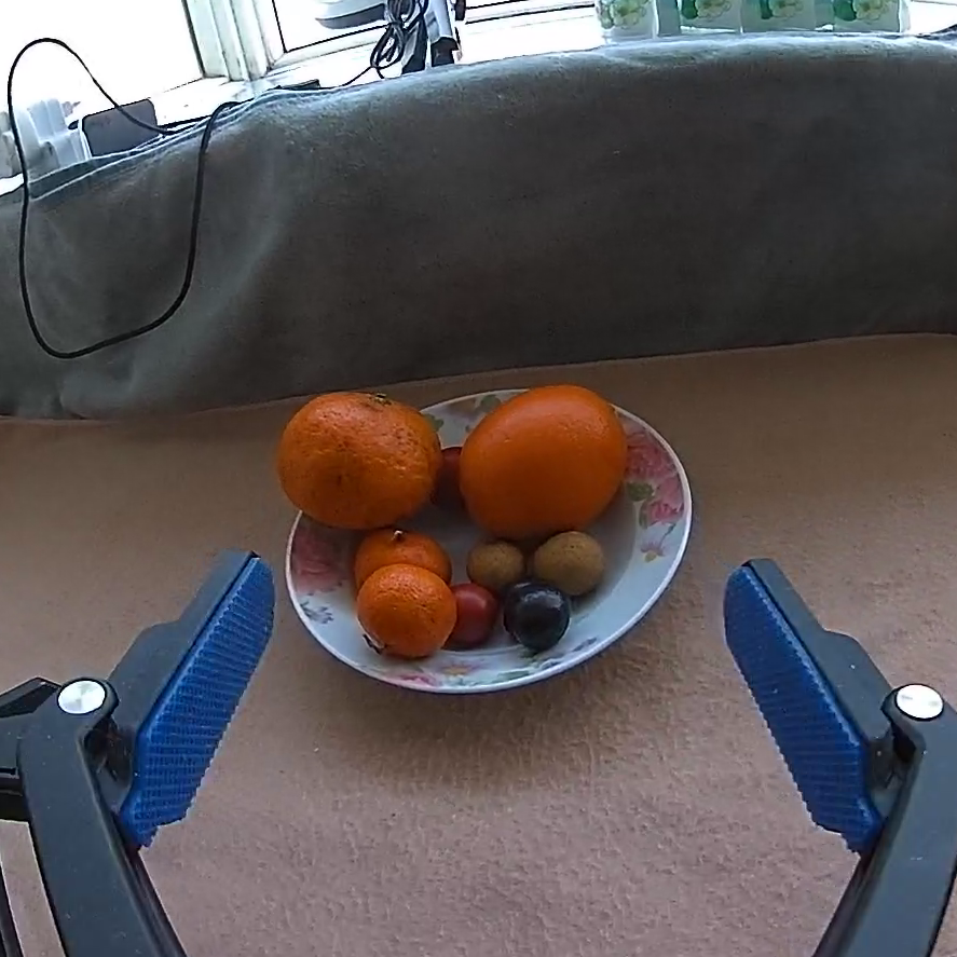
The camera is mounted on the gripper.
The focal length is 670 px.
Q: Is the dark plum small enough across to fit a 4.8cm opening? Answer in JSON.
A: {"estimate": true}
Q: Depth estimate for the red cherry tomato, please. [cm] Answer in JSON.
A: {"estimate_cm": 25.1}
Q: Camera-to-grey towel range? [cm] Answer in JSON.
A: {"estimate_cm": 32.9}
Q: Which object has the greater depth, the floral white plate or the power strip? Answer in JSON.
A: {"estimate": "power strip"}
